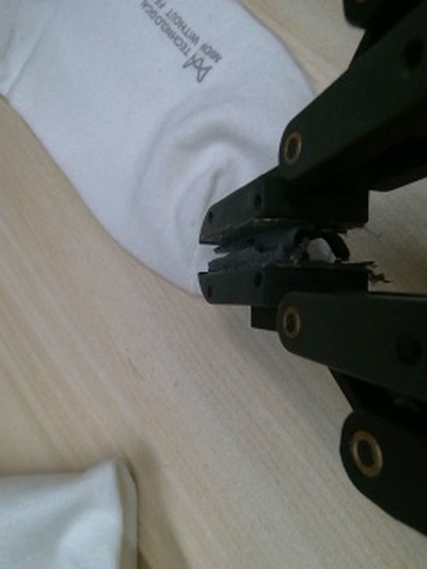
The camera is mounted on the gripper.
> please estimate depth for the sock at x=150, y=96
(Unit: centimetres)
13.2 centimetres
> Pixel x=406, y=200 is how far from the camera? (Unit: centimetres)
10.2 centimetres
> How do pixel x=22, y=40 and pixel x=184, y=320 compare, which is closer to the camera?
Pixel x=184, y=320
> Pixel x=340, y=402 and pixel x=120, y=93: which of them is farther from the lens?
Pixel x=120, y=93
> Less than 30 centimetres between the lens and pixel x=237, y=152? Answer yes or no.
Yes
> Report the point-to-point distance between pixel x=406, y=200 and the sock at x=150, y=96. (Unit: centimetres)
8.9 centimetres
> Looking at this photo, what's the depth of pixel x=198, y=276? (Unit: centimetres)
10.7 centimetres
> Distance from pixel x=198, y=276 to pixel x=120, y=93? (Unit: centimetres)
7.8 centimetres
